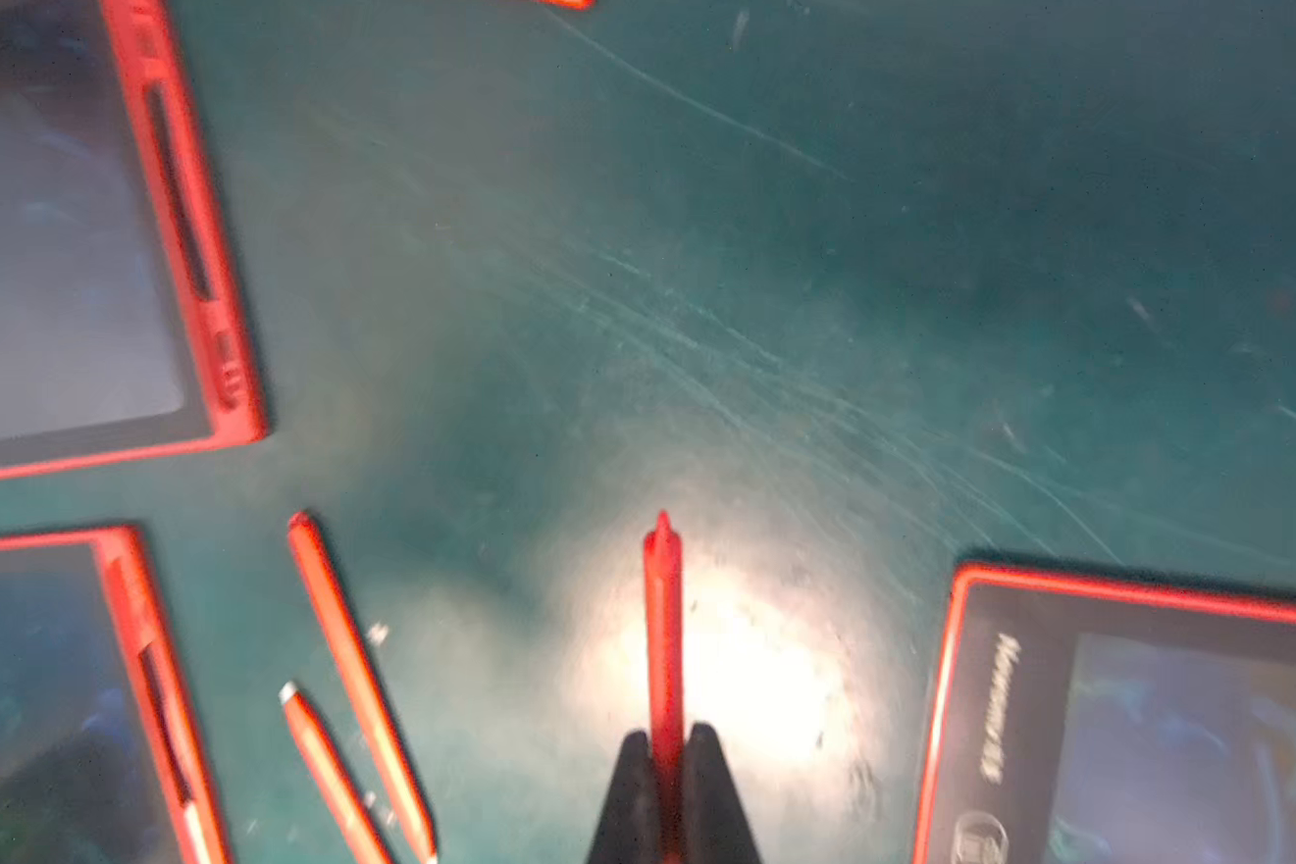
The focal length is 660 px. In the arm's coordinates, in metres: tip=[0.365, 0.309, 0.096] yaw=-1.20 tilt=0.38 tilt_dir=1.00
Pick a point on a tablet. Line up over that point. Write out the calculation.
Tablet: pixel (1240, 817)
Spot straight below the gripper: (731, 551)
Error right in the image ≈ 0.123 m
Error up in the image ≈ -0.051 m
Image right, in the arm's axes = (cos(yaw), sin(yaw)) = (cos(-1.20), sin(-1.20)) = (0.362, -0.932)
Image up, in the arm's axes = (-sin(yaw), cos(yaw)) = (0.932, 0.362)
Move = error right × image right + error up × image up = 0.123 × (0.362, -0.932) + (-0.051) × (0.932, 0.362) = (-0.003, -0.133) m
New position = tip + move = (0.365, 0.309) + (-0.003, -0.133) = (0.362, 0.176) m
Length of the move = √((-0.003)² + (-0.133)²) = 0.133 m
Lined up before moving (within 0.02 m)? 0.133 ≥ 0.02, so no
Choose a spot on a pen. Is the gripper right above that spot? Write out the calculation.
Pen: pixel (661, 626)
Spot straight below the gripper: (731, 551)
Error right in the image ≈ 0.002 m
Error up in the image ≈ 0.026 m, ignoring height (the point only appears below the landing spot because of the viewpoint)
Image right, in the arm's axes = (cos(yaw), sin(yaw)) = (cos(-1.20), sin(-1.20)) = (0.362, -0.932)
Image up, in the arm's axes = (-sin(yaw), cos(yaw)) = (0.932, 0.362)
Move = error right × image right + error up × image up = 0.002 × (0.362, -0.932) + 0.026 × (0.932, 0.362) = (0.025, 0.008) m
New position = tip + move = (0.365, 0.309) + (0.025, 0.008) = (0.390, 0.317) m
Length of the move = √(0.025² + 0.008²) = 0.026 m
Lined up (within 0.02 m)? 0.026 ≥ 0.02, so no
